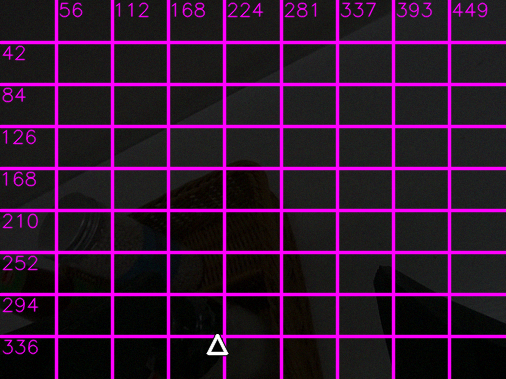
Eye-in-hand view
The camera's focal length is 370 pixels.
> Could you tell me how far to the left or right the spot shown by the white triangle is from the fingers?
left by 3.6 cm
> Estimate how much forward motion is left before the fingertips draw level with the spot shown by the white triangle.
1.8 cm
